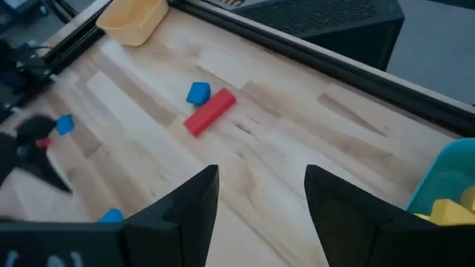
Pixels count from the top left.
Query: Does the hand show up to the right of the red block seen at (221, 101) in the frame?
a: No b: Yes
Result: b
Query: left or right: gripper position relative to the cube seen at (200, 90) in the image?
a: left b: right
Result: b
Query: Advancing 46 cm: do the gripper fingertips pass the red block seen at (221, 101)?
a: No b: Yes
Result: b
